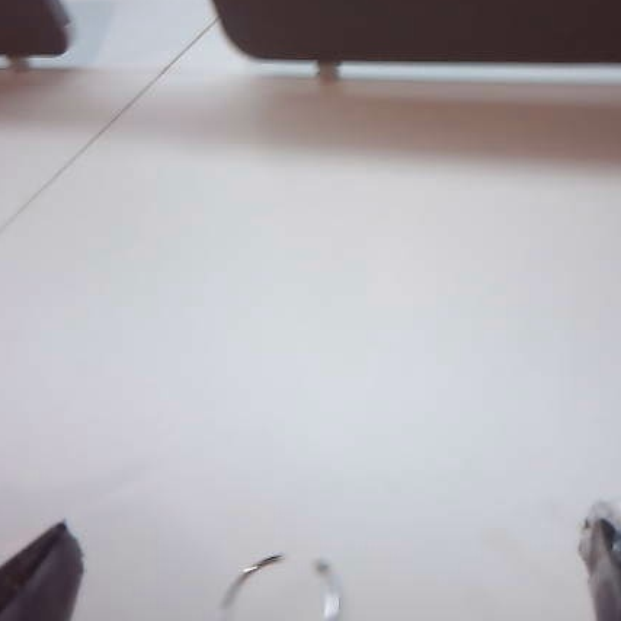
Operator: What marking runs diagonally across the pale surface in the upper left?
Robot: A thin, dark straight line
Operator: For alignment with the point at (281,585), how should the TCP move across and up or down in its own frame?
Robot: 4.9 centimeters to the left and 21.2 centimeters down, then it's aligned.
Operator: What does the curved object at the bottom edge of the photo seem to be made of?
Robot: It seems to be made of shiny, silver-coloured metal.
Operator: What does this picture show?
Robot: A pale, mostly bare surface with a shiny open ring-shaped object at the bottom edge, gripper tips in the lower corners, and dark rounded-corner objects along the top.
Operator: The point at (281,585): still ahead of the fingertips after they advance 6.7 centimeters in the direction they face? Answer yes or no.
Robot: yes
